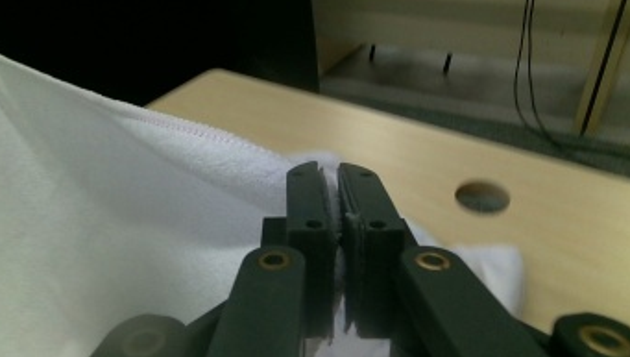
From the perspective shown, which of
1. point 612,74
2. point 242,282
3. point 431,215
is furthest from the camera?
point 612,74

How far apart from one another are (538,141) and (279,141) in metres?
1.203

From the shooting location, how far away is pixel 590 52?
124.1cm

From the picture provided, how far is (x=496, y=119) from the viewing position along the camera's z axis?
61.04 inches

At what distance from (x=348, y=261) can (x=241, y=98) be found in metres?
0.590

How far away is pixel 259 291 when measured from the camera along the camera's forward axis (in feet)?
0.204

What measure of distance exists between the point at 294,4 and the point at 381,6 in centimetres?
36.3

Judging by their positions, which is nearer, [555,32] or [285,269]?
[285,269]

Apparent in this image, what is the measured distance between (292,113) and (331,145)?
0.104m

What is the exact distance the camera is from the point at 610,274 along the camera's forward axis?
1.044ft

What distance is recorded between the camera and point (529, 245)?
13.74 inches

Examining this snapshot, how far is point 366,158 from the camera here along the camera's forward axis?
0.474 m

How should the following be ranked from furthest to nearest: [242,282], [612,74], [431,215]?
1. [612,74]
2. [431,215]
3. [242,282]

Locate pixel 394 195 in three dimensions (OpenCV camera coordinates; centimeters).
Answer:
(8.1, 1.7, 42.0)

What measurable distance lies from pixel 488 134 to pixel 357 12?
0.686 m

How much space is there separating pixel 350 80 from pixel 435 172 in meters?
1.624

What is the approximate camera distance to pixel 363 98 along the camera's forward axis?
1834 millimetres

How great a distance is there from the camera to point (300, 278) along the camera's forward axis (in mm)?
65

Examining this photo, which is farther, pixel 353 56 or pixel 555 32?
pixel 353 56

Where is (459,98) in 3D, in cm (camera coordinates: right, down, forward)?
(59.6, -33.1, 169.3)

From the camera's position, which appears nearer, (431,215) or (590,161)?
(431,215)

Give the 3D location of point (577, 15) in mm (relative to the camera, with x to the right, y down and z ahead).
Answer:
(764, -475, 1199)

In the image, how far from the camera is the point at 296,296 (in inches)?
2.38
